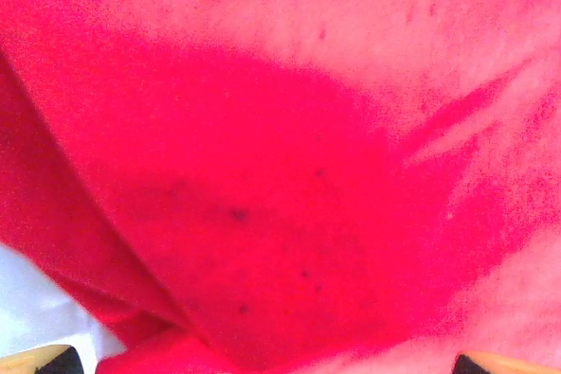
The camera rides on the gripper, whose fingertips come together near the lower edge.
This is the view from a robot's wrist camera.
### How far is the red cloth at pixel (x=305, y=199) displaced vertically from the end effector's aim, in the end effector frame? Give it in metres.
0.030 up

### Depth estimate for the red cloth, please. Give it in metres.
0.116

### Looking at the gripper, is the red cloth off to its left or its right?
right

